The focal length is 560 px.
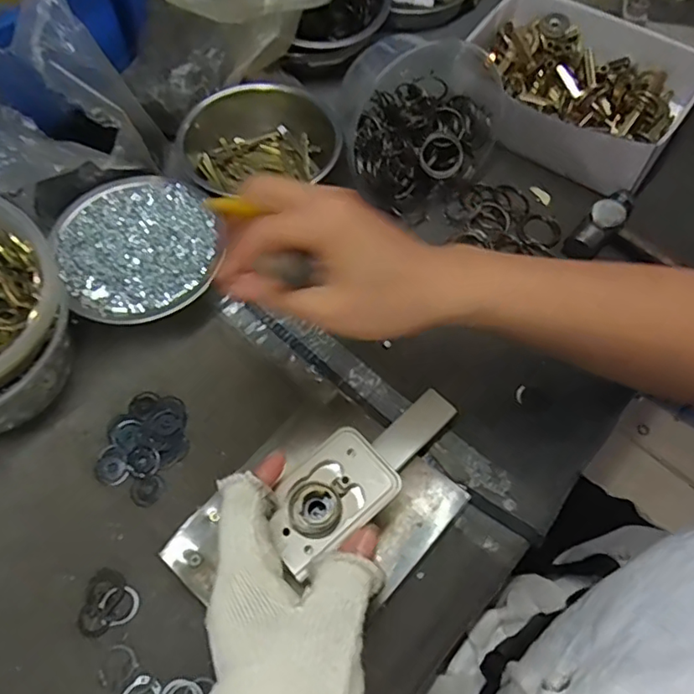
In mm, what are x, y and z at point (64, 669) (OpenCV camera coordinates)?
(-163, 185, 324)

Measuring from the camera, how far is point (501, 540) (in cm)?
36.0

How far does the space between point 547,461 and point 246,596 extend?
9.10 inches

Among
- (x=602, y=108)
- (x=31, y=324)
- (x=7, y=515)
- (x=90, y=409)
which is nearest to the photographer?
(x=31, y=324)

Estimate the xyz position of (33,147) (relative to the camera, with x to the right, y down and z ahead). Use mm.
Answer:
(-219, -140, 394)

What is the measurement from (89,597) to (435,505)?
0.723 ft

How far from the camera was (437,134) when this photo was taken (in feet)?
1.517

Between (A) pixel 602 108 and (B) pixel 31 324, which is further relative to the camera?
(A) pixel 602 108

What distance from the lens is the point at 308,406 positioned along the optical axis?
404 millimetres

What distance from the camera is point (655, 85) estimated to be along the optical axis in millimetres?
530

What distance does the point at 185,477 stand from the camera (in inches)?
15.01

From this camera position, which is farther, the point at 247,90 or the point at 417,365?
the point at 247,90

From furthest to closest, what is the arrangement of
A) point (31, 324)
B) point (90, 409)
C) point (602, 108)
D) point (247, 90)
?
point (602, 108), point (247, 90), point (90, 409), point (31, 324)

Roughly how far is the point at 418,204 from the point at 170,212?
20.3cm

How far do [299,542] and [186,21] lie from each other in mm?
451

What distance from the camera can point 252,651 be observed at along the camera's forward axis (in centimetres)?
24.8

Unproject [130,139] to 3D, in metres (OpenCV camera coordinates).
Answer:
(-0.167, -0.159, 0.432)

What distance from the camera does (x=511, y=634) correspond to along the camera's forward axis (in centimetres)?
38.1

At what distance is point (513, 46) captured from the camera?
531mm

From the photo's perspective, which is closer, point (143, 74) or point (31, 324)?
point (31, 324)

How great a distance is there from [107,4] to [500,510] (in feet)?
1.707

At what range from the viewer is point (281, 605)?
26.4 centimetres

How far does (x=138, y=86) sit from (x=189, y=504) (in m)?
0.369
